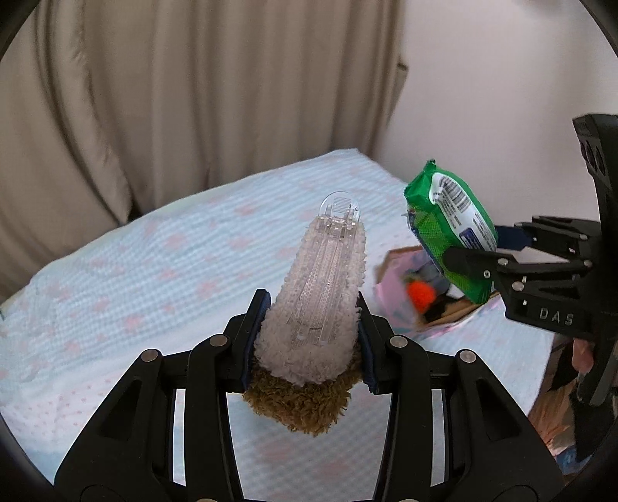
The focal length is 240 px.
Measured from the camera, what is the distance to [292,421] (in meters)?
0.076

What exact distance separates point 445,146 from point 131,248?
42.78 inches

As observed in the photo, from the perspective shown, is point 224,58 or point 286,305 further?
point 224,58

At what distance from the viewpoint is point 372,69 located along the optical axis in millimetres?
770

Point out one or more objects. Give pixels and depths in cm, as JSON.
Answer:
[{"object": "bed", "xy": [115, 290], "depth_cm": 42.3}]

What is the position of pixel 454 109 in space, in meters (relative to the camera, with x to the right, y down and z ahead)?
(0.520, -0.463, 0.650)

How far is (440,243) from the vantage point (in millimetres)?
150

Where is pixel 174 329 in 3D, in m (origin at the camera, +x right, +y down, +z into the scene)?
(-0.273, 0.184, 0.399)

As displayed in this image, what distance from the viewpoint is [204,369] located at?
0.198ft

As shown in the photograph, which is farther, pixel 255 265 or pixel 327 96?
pixel 327 96

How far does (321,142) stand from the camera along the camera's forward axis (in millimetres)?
925

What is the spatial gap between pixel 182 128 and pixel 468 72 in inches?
37.43

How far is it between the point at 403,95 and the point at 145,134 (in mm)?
942

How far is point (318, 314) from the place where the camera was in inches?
3.87

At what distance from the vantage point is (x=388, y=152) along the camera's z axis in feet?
3.265

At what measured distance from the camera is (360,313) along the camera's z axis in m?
0.099

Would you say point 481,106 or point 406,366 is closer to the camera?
point 406,366

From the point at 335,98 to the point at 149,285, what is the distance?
866 mm
